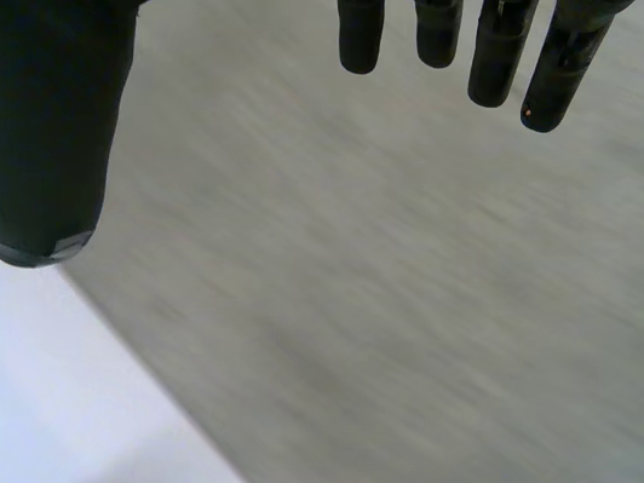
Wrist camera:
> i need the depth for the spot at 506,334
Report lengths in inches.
21.4 inches.
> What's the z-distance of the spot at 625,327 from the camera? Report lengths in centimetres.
52.0 centimetres.
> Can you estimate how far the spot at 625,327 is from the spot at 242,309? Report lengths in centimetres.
44.8 centimetres.
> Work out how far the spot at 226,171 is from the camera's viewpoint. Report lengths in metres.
0.603 metres.
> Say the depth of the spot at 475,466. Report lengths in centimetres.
55.4 centimetres.
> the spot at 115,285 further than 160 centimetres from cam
No.
